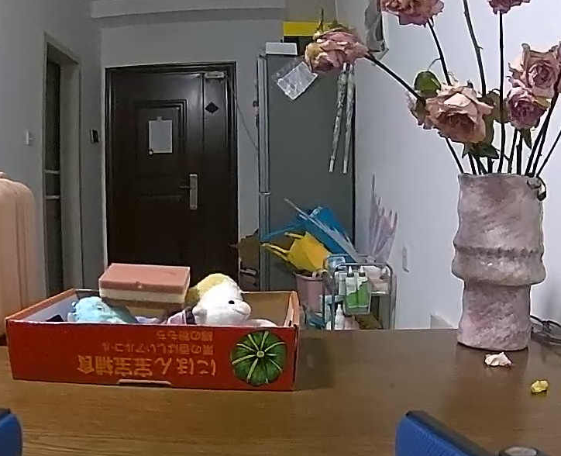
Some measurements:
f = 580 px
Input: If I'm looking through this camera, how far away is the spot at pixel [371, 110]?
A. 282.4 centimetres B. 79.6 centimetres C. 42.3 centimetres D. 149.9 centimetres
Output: A
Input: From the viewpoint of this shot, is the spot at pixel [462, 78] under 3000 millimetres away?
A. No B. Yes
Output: B
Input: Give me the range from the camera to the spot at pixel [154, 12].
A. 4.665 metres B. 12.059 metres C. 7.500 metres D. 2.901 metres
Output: A
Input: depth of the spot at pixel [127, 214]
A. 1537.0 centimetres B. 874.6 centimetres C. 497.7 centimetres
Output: C
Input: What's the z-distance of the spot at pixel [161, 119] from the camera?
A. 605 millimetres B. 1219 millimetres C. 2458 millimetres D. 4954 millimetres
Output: D
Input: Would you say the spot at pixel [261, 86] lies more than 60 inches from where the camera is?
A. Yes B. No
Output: A
